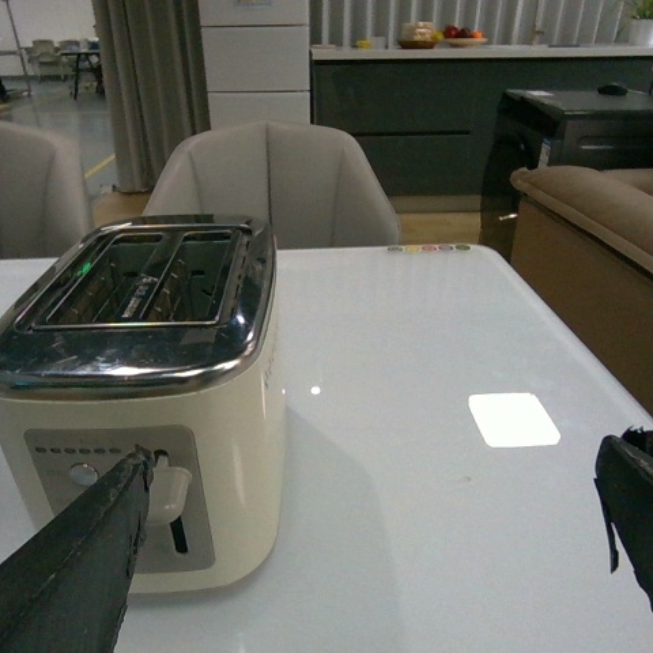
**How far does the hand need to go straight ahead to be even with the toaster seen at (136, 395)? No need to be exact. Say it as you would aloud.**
Thirteen centimetres

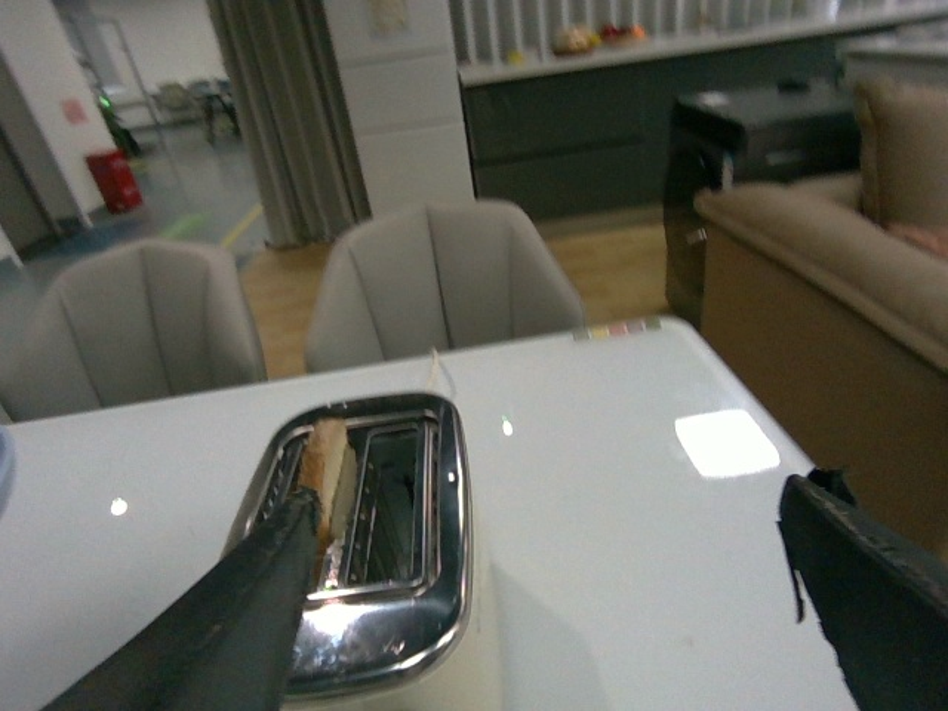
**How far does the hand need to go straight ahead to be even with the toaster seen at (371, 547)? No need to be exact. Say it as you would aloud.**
Nineteen centimetres

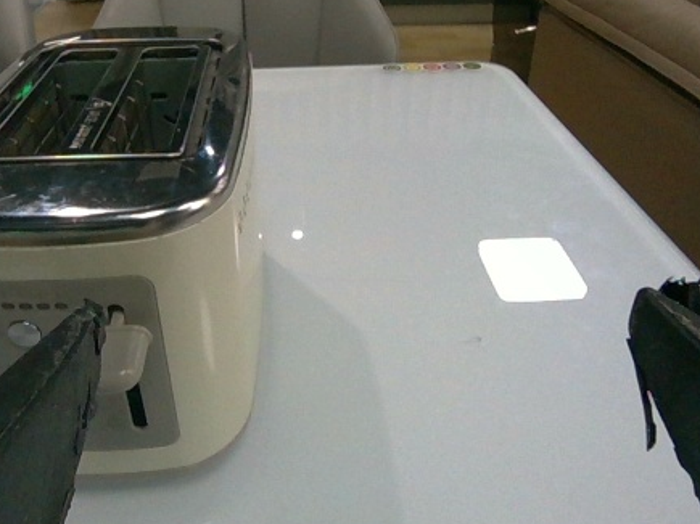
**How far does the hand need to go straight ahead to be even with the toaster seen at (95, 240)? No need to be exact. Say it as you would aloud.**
Thirteen centimetres

